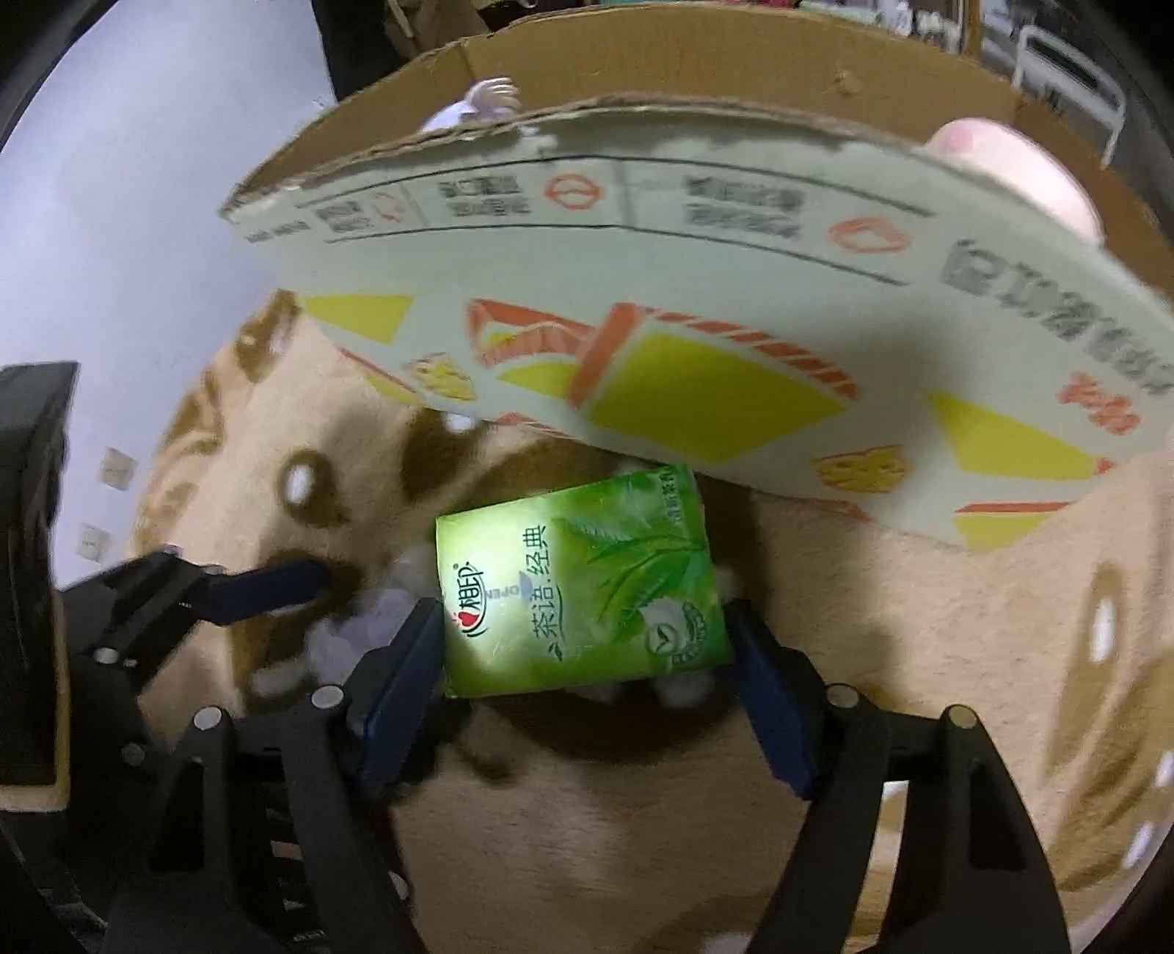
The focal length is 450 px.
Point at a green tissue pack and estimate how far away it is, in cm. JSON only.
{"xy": [580, 588], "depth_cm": 10.5}
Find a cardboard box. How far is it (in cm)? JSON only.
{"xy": [661, 294], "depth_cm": 7.1}
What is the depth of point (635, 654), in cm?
9.8
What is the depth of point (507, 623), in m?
0.106
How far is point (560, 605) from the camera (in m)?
0.105
